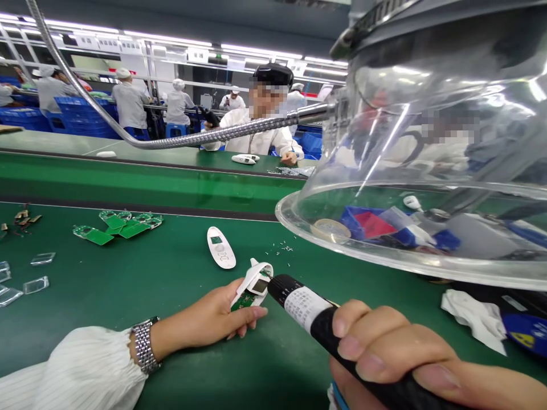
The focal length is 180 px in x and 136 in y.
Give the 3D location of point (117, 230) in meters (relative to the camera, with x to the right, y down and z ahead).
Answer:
(-0.302, 0.067, 0.288)

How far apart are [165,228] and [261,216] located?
18.20 inches

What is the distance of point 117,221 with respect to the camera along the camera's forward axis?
30.8 cm

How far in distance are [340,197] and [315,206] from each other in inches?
4.83

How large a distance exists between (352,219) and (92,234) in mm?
547

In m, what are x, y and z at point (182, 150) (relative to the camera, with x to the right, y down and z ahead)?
(-0.487, -0.388, 0.875)

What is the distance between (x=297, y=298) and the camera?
0.165 meters

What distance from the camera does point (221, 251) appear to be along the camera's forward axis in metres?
0.332

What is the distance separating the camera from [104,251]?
10.17 inches

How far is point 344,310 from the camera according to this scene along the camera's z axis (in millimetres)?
139

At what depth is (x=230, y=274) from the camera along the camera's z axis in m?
0.295

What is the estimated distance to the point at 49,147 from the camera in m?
0.530

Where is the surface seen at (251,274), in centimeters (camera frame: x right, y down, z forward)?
(-2.9, 11.9, 22.9)

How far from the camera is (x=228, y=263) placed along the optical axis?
0.989ft

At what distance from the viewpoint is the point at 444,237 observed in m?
0.484
